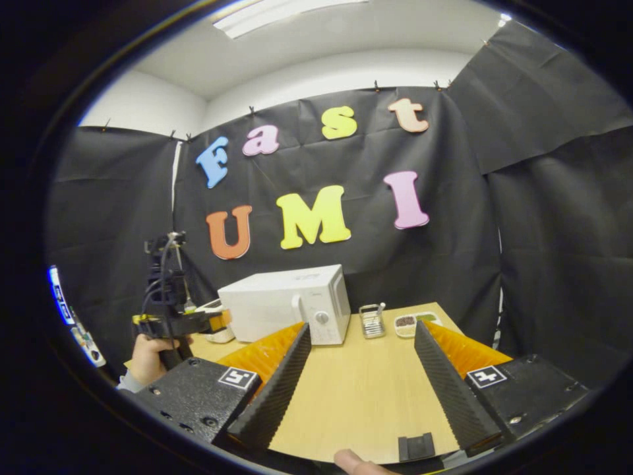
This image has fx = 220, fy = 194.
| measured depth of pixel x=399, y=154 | 90.1 cm |
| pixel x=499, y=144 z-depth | 56.1 cm |
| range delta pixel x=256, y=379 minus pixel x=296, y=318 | -53.5 cm |
